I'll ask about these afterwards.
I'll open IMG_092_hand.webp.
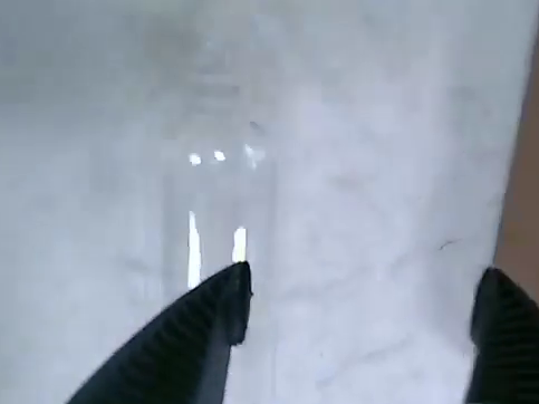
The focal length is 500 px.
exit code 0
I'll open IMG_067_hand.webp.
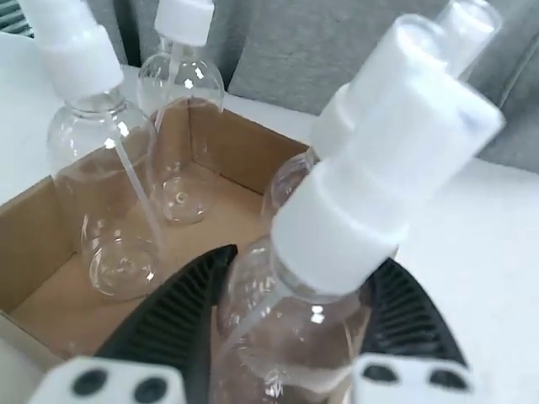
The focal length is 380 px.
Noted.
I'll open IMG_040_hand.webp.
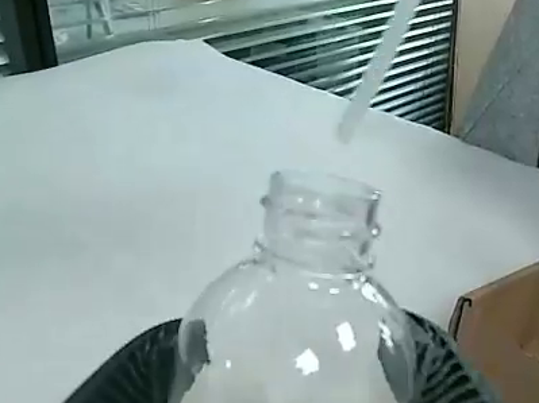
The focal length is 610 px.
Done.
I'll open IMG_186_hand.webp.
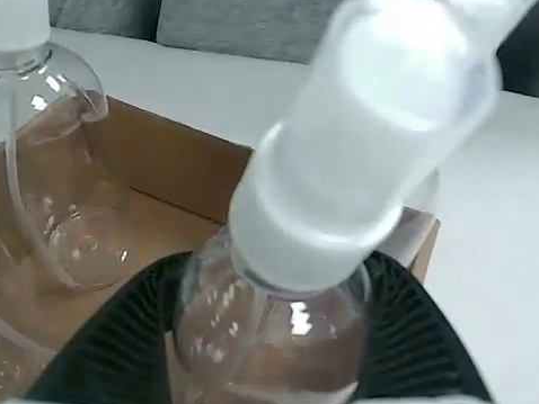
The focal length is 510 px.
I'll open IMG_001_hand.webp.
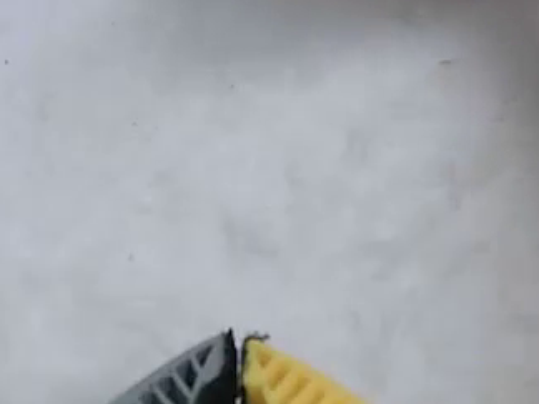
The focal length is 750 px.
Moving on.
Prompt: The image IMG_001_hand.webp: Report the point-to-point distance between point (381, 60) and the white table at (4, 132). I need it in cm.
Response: About 10.3 cm

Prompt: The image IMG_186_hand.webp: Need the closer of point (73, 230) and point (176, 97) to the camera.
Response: Point (73, 230)

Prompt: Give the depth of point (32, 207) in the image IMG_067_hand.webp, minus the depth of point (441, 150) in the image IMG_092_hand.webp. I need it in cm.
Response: -3.1 cm

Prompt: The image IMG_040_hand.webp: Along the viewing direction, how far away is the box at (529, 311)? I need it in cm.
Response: About 28.1 cm

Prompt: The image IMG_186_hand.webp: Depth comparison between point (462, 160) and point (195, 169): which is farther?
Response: Point (462, 160)

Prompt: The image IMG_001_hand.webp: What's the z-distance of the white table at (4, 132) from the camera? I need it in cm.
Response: About 20.7 cm

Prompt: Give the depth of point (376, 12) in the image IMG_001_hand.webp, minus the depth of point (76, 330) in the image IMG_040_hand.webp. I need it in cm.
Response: -11.4 cm

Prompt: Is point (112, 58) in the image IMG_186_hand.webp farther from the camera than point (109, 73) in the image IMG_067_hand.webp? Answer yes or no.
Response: Yes

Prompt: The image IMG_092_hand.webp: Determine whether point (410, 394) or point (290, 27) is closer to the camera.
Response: Point (290, 27)

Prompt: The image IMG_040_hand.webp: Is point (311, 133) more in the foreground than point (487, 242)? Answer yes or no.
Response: No

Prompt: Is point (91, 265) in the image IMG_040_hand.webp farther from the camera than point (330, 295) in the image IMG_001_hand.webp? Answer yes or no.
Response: Yes

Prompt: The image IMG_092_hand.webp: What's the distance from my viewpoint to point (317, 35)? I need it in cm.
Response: About 17.6 cm

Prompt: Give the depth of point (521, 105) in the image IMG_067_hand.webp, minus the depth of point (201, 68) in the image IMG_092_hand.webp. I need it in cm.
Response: 10.8 cm

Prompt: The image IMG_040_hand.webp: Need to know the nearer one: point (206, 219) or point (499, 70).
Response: Point (206, 219)

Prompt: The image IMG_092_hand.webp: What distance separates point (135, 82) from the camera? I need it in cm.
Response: About 17.0 cm

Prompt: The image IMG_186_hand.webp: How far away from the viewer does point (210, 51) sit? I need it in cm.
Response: About 31.3 cm

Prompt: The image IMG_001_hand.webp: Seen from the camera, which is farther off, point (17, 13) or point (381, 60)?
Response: Point (17, 13)

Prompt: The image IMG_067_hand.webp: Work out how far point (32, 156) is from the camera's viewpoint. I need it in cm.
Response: About 26.2 cm

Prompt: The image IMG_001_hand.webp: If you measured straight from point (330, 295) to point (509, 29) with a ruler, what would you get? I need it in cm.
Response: About 8.2 cm

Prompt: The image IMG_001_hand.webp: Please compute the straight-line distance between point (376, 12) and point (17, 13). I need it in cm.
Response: About 10.5 cm

